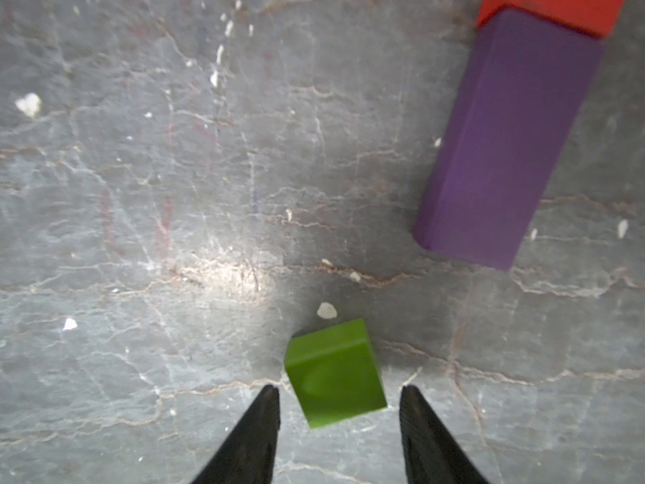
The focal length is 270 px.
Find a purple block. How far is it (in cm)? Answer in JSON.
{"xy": [533, 63], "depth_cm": 6.9}
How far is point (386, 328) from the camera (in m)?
0.107
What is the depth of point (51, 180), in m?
0.089
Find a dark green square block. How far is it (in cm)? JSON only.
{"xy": [329, 357], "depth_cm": 9.4}
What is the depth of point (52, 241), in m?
0.094
